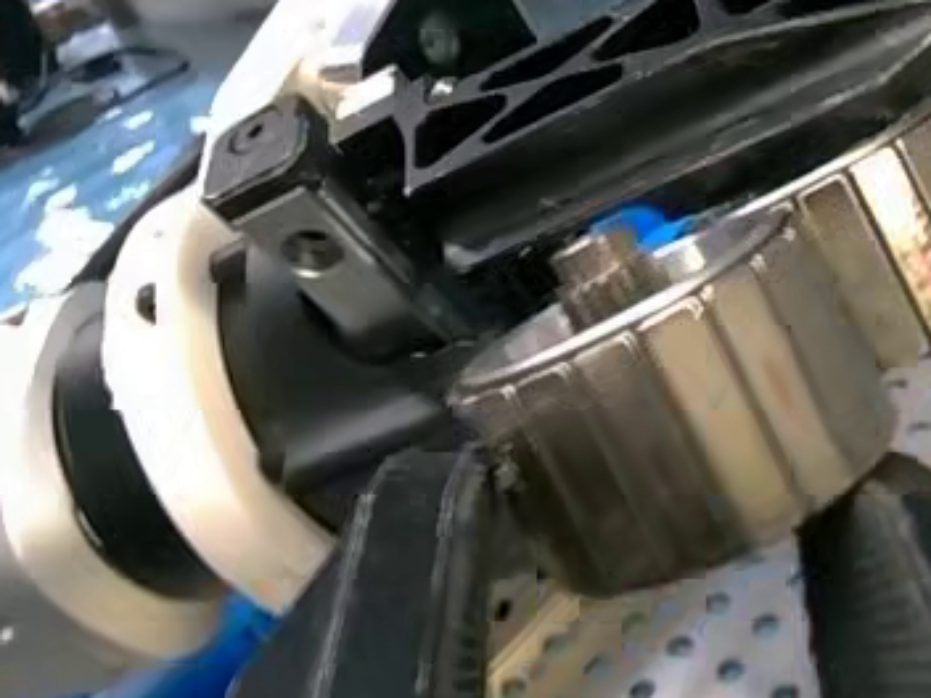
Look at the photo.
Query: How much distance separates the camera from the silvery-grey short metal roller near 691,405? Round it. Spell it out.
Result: eight centimetres
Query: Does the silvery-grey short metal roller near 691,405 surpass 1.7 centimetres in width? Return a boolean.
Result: true
